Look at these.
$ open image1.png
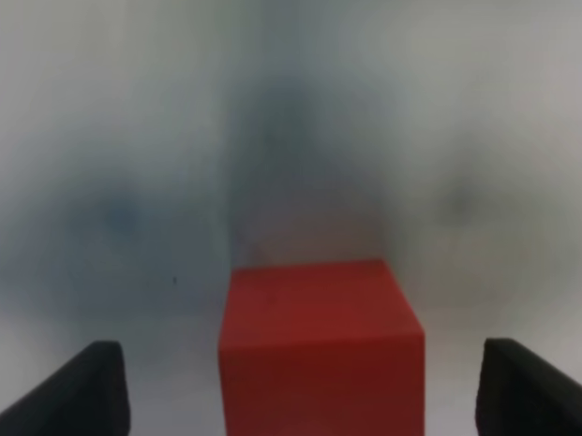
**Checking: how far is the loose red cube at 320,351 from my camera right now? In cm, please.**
11.8 centimetres

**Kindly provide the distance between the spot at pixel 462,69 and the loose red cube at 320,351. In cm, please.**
7.9 centimetres

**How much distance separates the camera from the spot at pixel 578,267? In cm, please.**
16.0 centimetres

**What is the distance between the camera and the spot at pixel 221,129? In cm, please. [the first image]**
14.9 centimetres

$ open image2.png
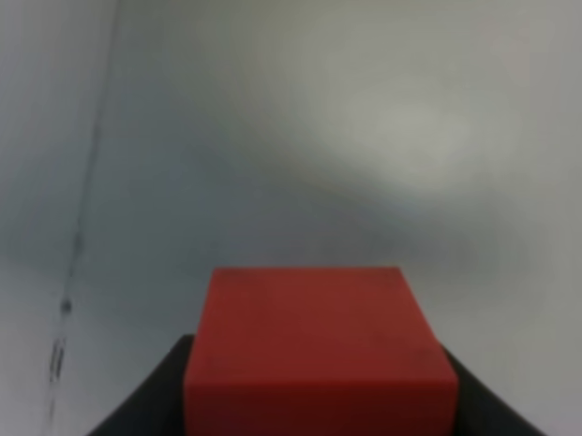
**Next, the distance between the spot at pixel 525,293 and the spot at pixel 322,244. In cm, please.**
6.6 centimetres

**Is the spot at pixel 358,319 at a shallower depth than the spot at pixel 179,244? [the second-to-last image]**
yes

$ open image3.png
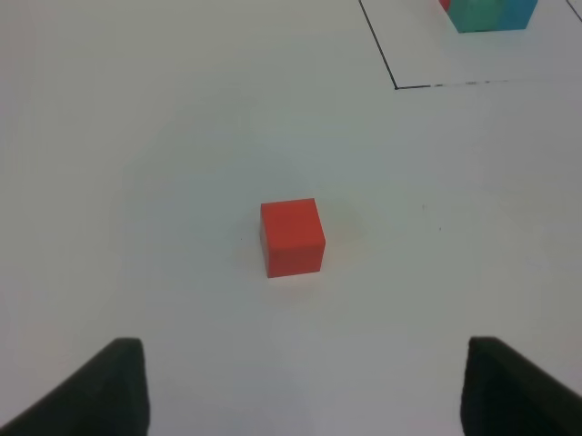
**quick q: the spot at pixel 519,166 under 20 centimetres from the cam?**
no

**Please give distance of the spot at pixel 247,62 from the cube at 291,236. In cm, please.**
24.5 centimetres

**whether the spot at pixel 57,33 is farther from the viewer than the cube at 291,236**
yes

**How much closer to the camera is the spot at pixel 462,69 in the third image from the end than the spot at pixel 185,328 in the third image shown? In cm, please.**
23.4 centimetres

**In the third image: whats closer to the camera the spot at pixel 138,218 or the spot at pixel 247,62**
the spot at pixel 138,218

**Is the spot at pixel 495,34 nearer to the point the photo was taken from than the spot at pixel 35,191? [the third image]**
no

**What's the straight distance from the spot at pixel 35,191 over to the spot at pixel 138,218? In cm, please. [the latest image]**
8.9 centimetres

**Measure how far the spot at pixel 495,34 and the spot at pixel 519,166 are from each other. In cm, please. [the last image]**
18.7 centimetres

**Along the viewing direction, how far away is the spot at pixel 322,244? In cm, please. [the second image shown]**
18.0 centimetres

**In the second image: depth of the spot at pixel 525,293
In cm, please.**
18.1 centimetres

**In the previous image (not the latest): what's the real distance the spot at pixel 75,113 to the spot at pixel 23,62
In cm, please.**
2.0 centimetres

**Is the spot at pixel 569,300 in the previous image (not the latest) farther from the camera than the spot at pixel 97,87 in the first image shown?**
yes

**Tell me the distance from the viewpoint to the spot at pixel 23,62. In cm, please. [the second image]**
16.5 centimetres

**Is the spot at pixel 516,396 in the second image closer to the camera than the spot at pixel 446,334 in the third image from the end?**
no

